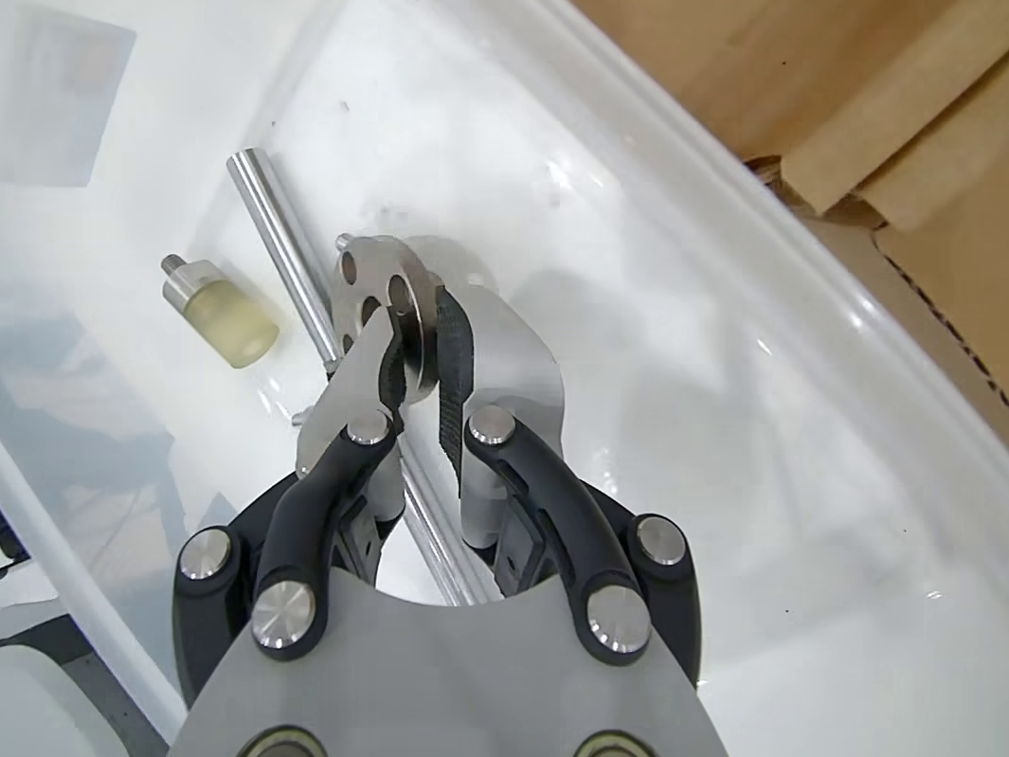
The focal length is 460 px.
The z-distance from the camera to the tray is 12 cm.
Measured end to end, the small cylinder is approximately 6 cm.
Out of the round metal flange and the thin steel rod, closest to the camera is the round metal flange.
